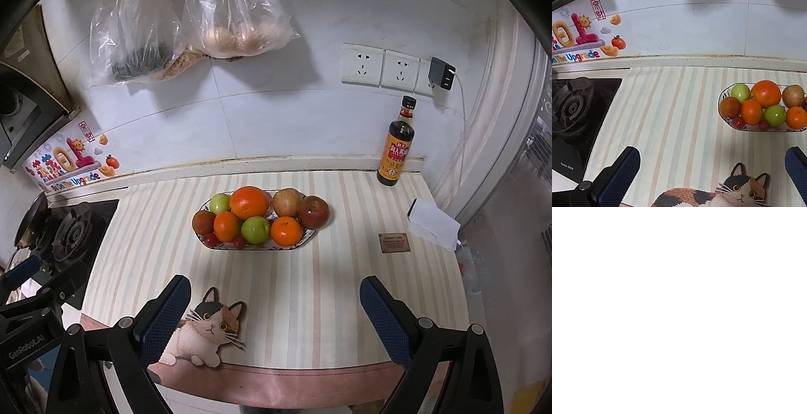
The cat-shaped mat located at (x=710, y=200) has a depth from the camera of 0.338 metres.
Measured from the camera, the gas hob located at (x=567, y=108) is 0.570 metres away.
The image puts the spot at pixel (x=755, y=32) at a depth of 0.436 metres.
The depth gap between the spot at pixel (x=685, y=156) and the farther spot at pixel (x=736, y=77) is 0.112 metres.
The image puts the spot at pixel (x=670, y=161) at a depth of 0.413 metres.
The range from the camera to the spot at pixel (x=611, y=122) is 0.516 metres.
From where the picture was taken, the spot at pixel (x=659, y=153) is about 0.430 metres away.
